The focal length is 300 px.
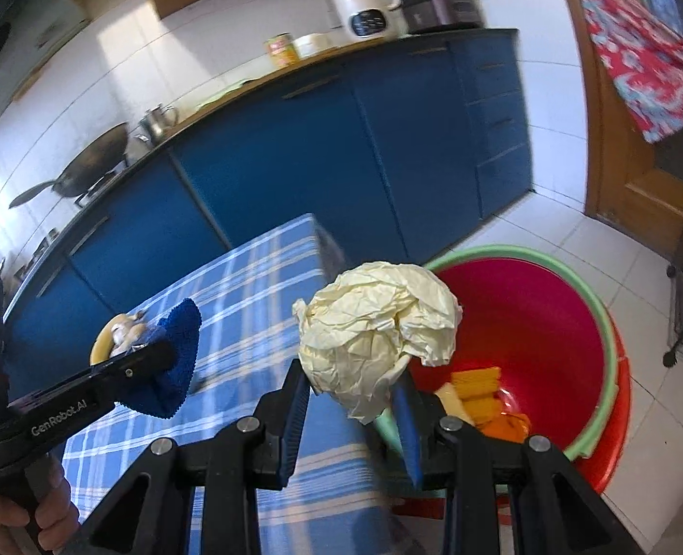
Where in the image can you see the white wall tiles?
(88,93)

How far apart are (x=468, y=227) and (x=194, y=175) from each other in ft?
3.158

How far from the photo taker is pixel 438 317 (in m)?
0.095

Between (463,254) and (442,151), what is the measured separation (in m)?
0.695

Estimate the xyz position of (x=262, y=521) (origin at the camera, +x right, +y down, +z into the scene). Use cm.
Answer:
(-6.1, 17.9, 15.9)

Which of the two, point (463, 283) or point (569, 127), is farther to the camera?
point (569, 127)

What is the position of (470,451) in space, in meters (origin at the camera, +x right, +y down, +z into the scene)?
(0.032, 0.043, 0.059)

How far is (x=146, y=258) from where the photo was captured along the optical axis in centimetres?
62.8

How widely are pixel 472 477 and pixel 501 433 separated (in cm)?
36.0

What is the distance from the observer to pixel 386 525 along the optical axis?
14.1cm

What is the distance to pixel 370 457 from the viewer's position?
0.611 feet

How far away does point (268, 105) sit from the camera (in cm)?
59.5

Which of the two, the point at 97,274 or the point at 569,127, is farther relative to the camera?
the point at 569,127

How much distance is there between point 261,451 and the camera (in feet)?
0.221

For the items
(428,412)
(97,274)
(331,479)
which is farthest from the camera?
(97,274)

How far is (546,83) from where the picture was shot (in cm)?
75.1

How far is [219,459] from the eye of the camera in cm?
5.9

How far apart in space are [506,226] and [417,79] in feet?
2.285
